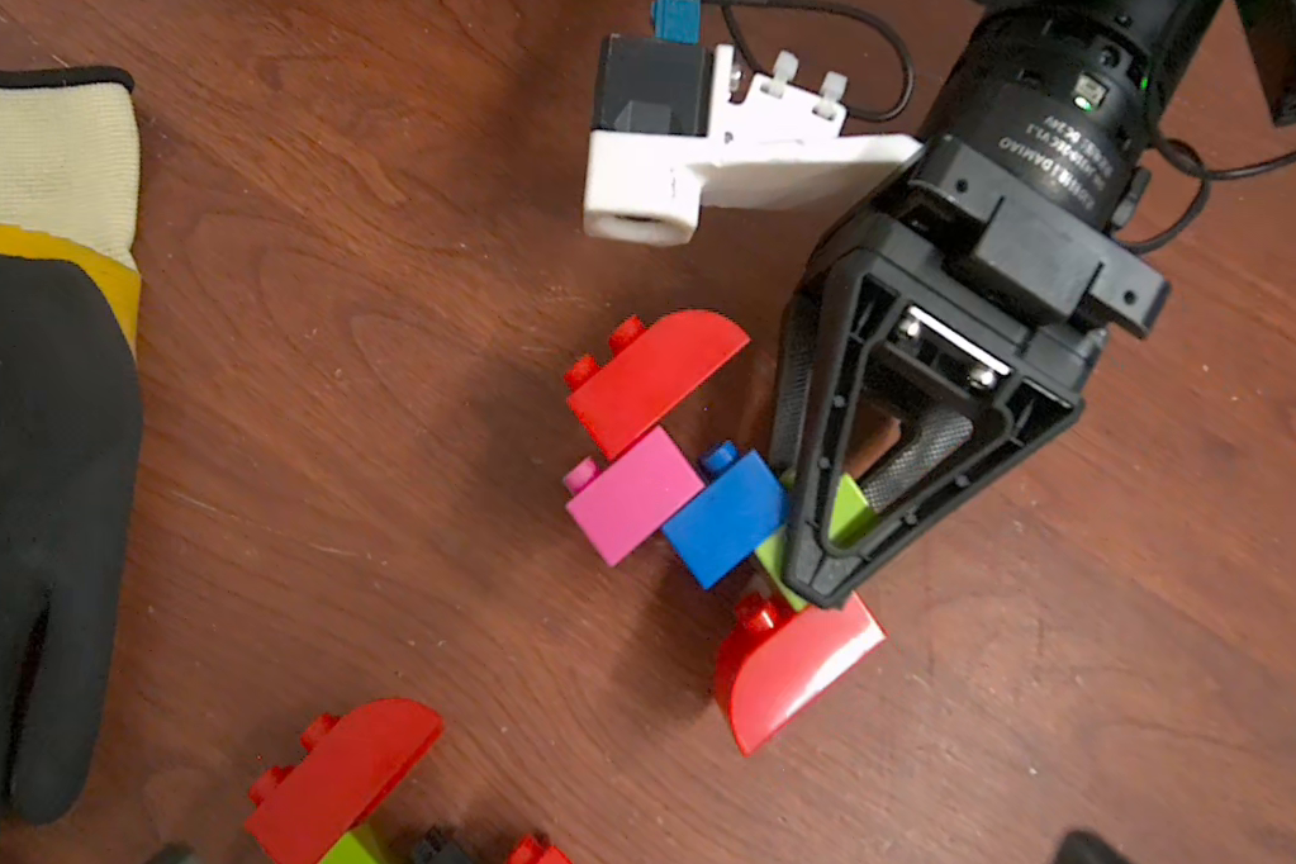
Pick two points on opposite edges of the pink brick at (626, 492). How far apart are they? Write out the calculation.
Actual size ≈ 3.2 cm
Edges: (580, 528), (680, 451)
Size in pixels = √((680 − 580)² + (528 − 451)²) = 126 px
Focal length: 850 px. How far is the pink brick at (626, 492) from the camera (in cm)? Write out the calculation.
Depth = focal length × actual size ÷ size in pixels = 850 × 3.2 ÷ 126 = 21.6 cm
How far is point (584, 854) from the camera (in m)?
0.241
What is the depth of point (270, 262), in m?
0.289
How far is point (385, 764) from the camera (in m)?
0.212
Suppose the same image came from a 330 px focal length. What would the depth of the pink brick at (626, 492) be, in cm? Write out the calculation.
Depth = focal length × actual size ÷ size in pixels = 330 × 3.2 ÷ 126 = 8.4 cm
